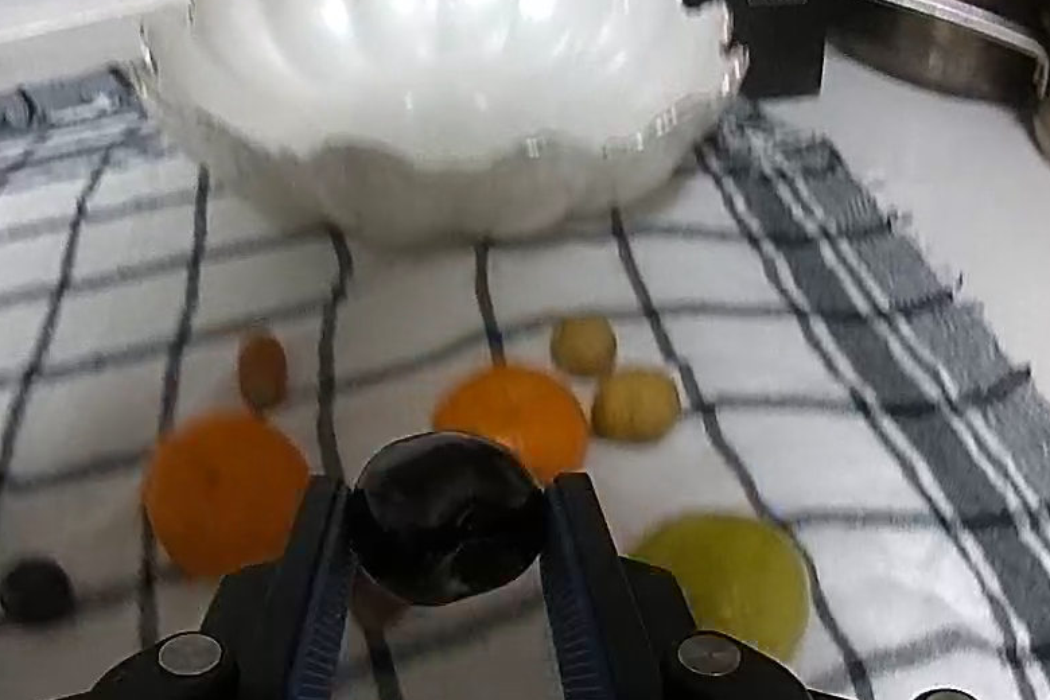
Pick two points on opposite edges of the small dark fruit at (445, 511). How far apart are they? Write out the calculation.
Actual size ≈ 2.5 cm
Opposite edges: (420, 434), (473, 595)
Apparent size = sqrt((473 - 420)^2 + (595 - 434)^2) = 169 px
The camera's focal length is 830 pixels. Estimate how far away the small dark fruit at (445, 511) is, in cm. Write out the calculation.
Distance = focal length * actual size / apparent size = 830 * 2.5 / 169 = 12.3 cm
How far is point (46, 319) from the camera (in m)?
0.31
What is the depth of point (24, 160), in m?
0.42
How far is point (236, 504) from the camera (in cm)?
20.4
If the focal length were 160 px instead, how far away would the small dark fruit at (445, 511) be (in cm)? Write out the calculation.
Distance = focal length * actual size / apparent size = 160 * 2.5 / 169 = 2.4 cm
